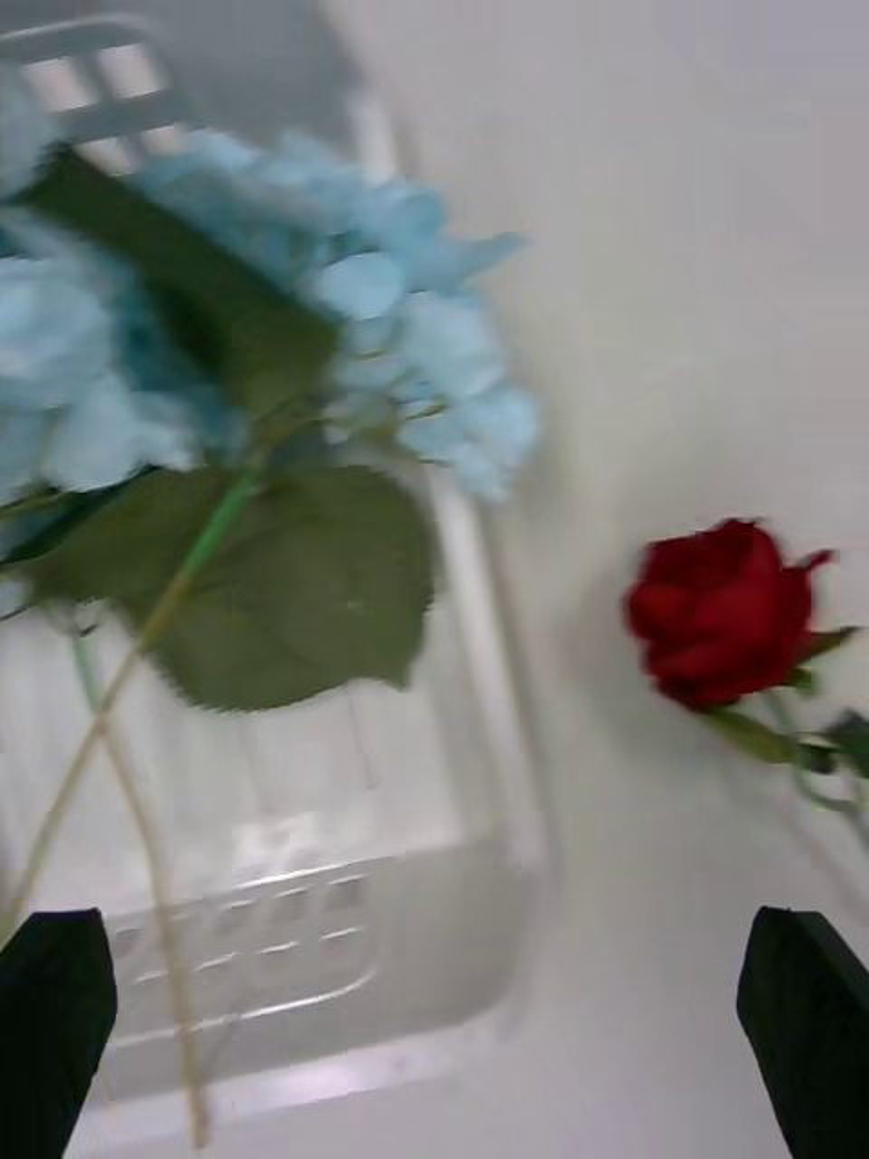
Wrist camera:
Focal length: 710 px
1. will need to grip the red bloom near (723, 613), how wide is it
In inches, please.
Around 2.7 in, I'd say.
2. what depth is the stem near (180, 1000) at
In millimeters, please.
Depth: 272 mm.
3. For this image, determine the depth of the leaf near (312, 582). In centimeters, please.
Approximately 31.1 cm.
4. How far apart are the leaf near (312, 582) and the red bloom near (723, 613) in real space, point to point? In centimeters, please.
The distance is about 17.0 cm.
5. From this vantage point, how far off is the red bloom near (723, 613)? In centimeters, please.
Looks like 27.7 cm.
